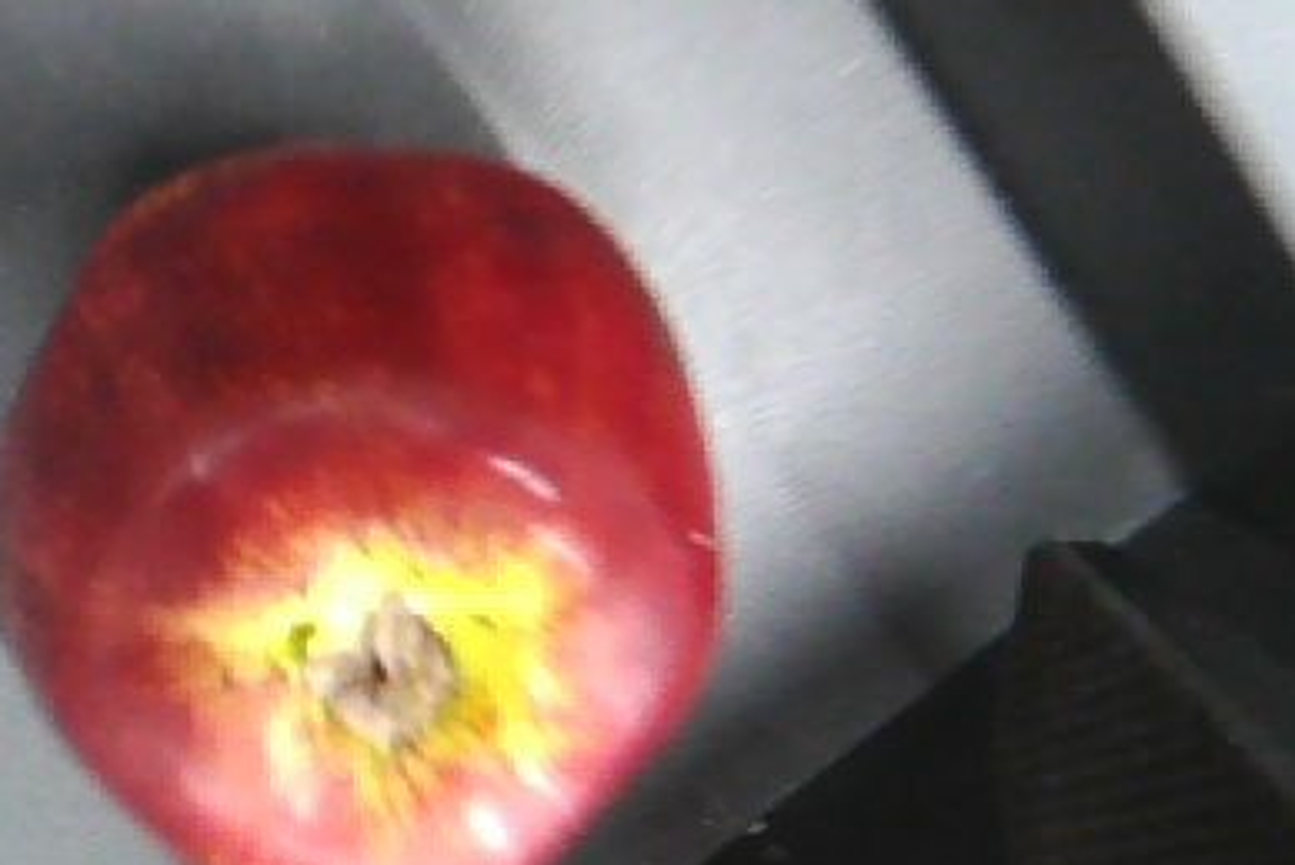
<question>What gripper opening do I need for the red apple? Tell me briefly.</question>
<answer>I'd estimate 73mm.</answer>
